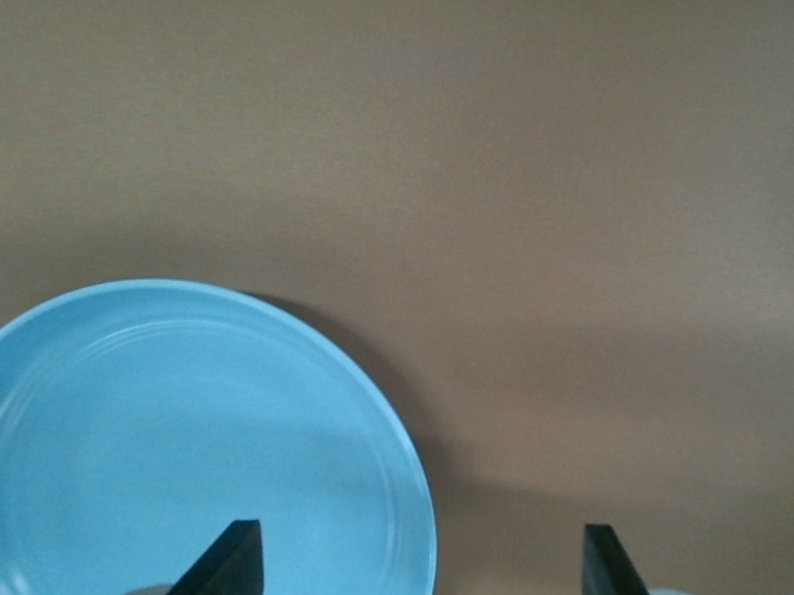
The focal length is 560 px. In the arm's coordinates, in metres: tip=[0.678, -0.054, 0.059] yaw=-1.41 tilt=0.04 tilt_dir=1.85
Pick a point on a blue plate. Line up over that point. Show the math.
Blue plate: at (170, 411)
Going straight down, the gripper lands at: (443, 460)
Error right in the picture ≈ -0.110 m
Error up in the picture ≈ 0.023 m
Picture right, in the arm's axes = (cos(yaw), sin(yaw)) = (cos(-1.41), sin(-1.41)) = (0.160, -0.987)
Picture up, in the arm's axes = (-sin(yaw), cos(yaw)) = (0.987, 0.160)
Move = error right × picture right + error up × picture up = -0.110 × (0.160, -0.987) + 0.023 × (0.987, 0.160) = (0.005, 0.112) m
Target = tip + move = (0.678, -0.054) + (0.005, 0.112) = (0.683, 0.058) m
Length of the move = √(0.005² + 0.112²) = 0.112 m
Lined up to begin with (within 0.02 m)? 0.112 ≥ 0.02, so no
